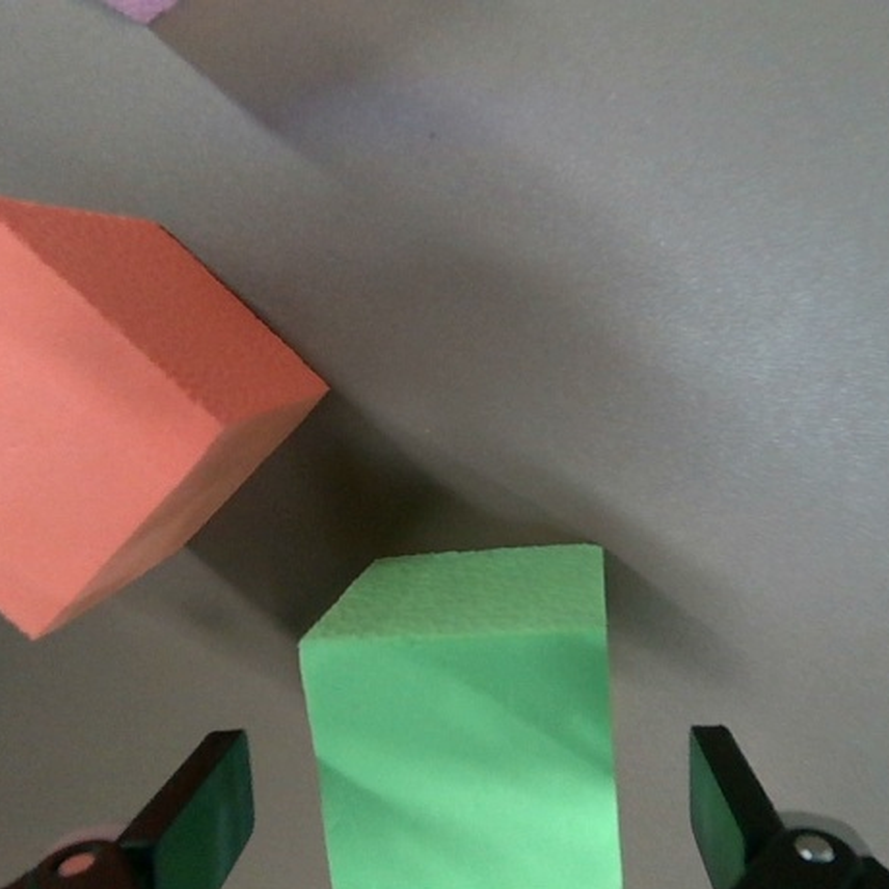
Q1. If a gripper meant to grasp the rightmost of the green block at pixel (454,673) or the orange block at pixel (95,390) in the image slipped onto the other one, which did it end up grasping? Format: JSON
A1. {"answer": "the orange block"}

Q2. Which side of the green block at pixel (454,673), left or right in the camera view, faces away from the orange block at pixel (95,390)? Format: JSON
A2. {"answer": "right"}

Q3. Scanning the photo from top to bottom, do you reach the green block at pixel (454,673) before the orange block at pixel (95,390)? Format: JSON
A3. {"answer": "no"}

